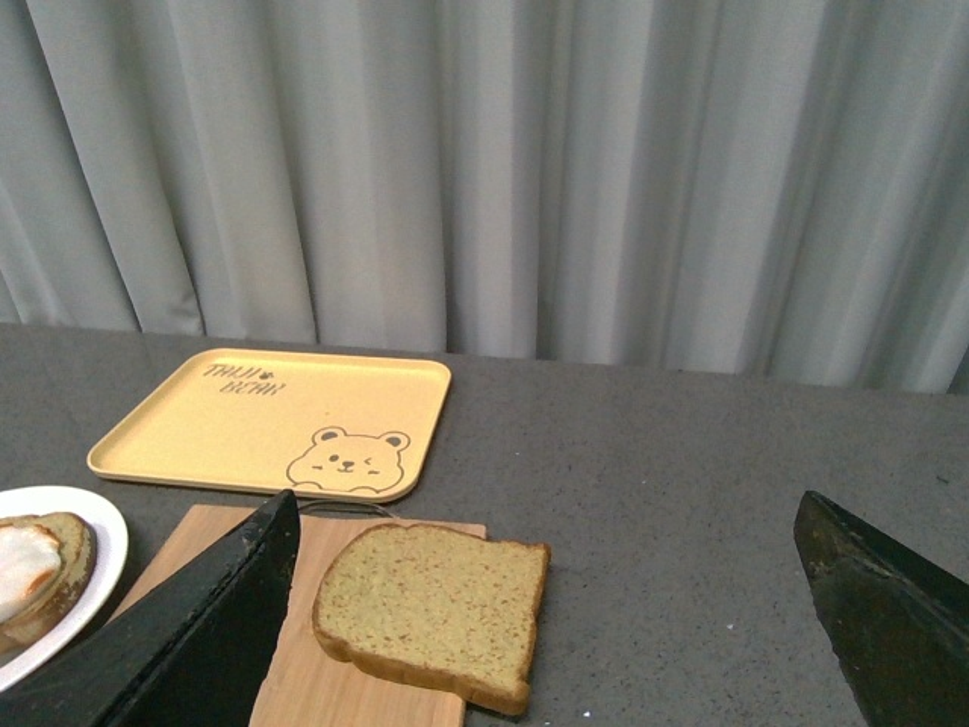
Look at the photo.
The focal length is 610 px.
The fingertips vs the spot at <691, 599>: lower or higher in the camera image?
higher
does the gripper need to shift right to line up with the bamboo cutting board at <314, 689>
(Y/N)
N
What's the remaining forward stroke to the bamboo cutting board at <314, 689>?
approx. 135 mm
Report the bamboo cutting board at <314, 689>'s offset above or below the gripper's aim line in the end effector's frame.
270 mm down
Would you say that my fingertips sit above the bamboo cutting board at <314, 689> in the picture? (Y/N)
Y
